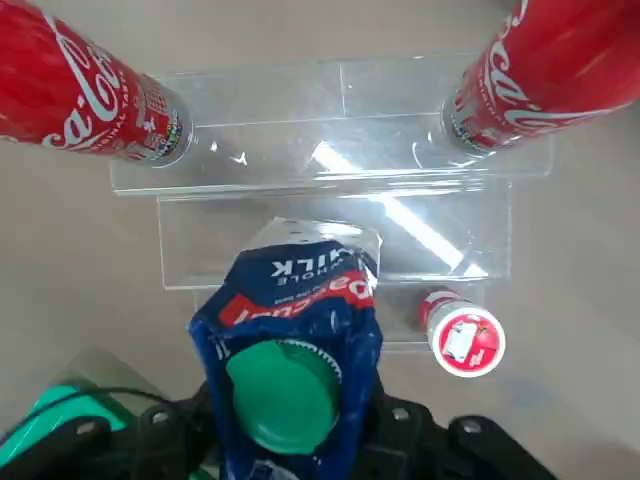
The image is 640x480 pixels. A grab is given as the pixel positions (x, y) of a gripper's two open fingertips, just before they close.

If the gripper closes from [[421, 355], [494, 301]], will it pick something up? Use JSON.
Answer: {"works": true}

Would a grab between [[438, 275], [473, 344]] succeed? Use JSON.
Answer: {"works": false, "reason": "finger_hits_object"}

